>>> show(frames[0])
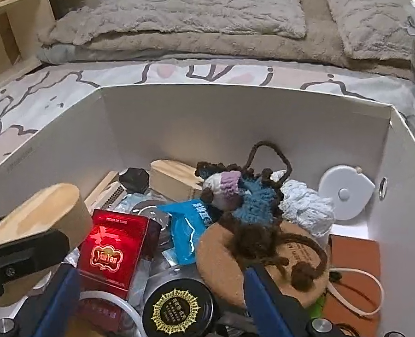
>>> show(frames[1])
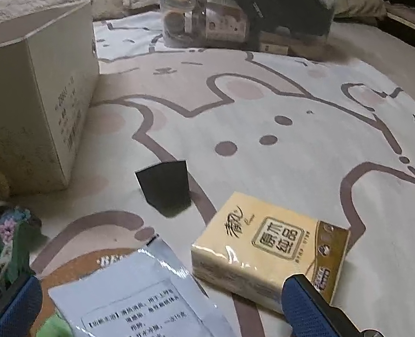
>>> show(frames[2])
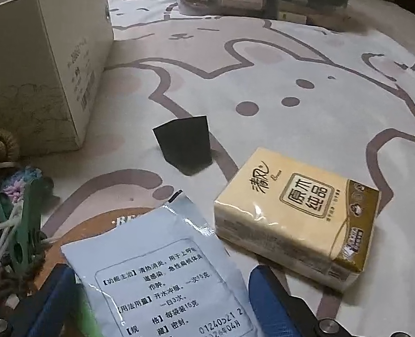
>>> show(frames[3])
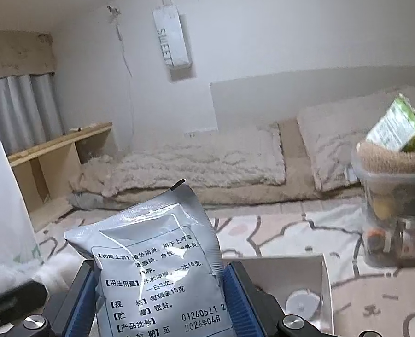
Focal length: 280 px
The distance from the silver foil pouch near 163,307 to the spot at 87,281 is 30 millimeters.
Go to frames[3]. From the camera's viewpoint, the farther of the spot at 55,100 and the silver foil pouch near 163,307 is the spot at 55,100.
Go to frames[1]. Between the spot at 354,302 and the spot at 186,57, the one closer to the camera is the spot at 354,302.
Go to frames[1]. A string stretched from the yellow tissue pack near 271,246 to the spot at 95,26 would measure 677 millimeters.
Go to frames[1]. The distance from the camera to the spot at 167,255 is 140 millimeters.
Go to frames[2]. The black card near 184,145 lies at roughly 172 millimeters from the camera.
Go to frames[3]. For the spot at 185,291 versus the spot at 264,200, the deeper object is the spot at 264,200.
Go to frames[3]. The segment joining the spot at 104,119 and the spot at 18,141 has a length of 479 millimeters.
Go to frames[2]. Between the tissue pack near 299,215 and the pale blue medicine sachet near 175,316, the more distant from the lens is the tissue pack.
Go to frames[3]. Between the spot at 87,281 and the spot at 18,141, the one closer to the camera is the spot at 87,281.
